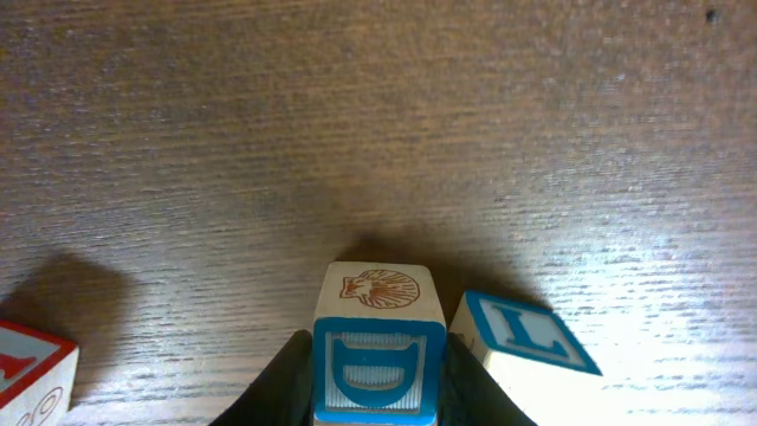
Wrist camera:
1. If the picture were reflected across its vertical centre line, is the blue-faced cube at pixel (x=380, y=330) then to the left or right of the red-faced cube at pixel (x=38, y=355)?
Left
2. If the blue-faced cube at pixel (x=380, y=330) and the red-faced cube at pixel (x=38, y=355) were swept leftward together in the camera's view, which of the red-faced cube at pixel (x=38, y=355) or the blue-faced cube at pixel (x=380, y=330) would be at the back, liable to be bumped from behind?
The blue-faced cube
